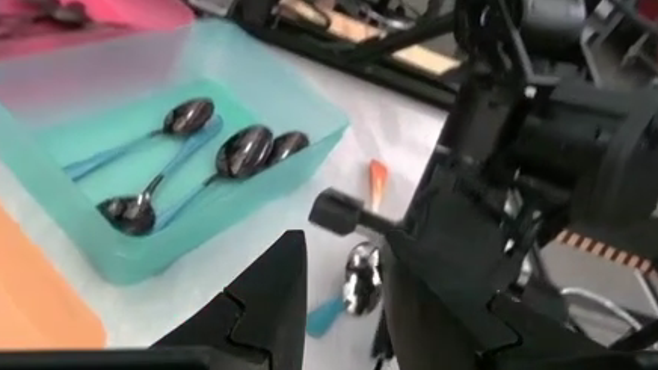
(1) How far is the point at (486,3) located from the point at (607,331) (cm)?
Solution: Best guess: 173.2 cm.
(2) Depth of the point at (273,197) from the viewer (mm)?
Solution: It's about 430 mm away.
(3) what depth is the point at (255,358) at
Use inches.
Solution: Roughly 2.2 in.
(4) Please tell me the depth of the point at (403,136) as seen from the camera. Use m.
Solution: That's 0.605 m.
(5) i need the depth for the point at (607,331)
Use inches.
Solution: That's 67.0 in.
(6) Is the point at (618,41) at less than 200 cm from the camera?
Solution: No
